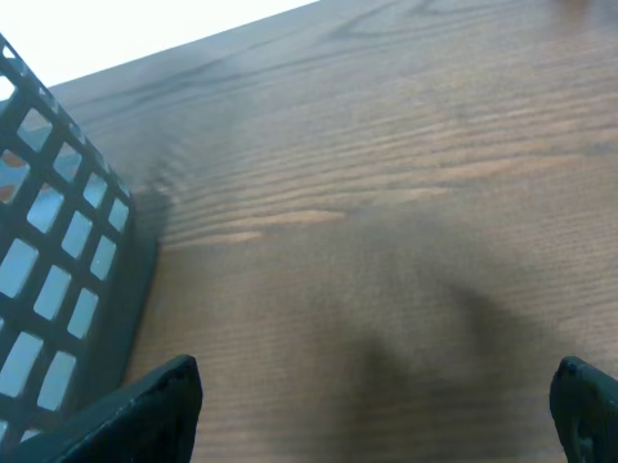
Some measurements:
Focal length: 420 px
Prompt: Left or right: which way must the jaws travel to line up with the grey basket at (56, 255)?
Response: left

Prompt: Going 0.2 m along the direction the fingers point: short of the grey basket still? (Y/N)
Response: N

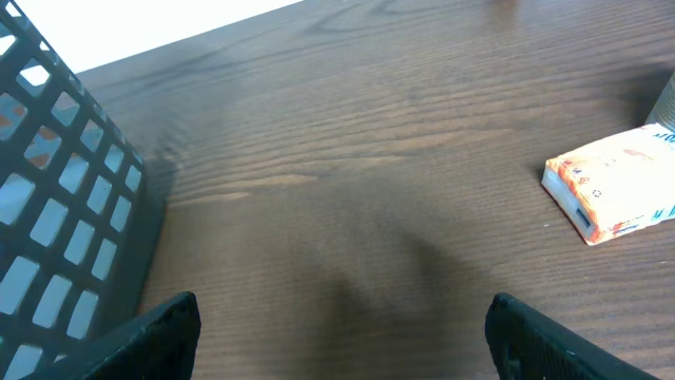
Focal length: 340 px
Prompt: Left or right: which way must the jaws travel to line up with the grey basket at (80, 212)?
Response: left

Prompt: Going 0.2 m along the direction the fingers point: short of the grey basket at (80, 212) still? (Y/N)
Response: N

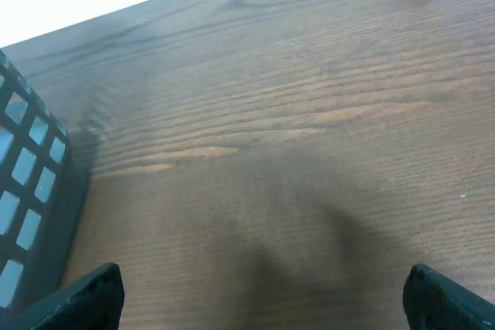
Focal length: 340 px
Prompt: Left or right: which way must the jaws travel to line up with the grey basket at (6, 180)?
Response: left

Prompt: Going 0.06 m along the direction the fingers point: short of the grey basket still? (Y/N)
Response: Y

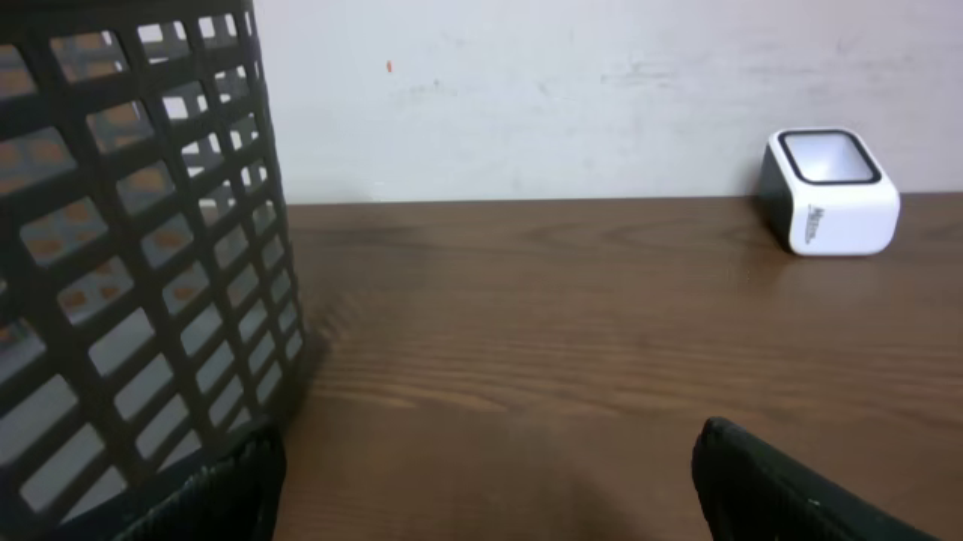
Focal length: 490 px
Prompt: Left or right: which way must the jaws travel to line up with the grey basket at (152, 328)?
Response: left

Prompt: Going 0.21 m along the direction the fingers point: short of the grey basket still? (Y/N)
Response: N

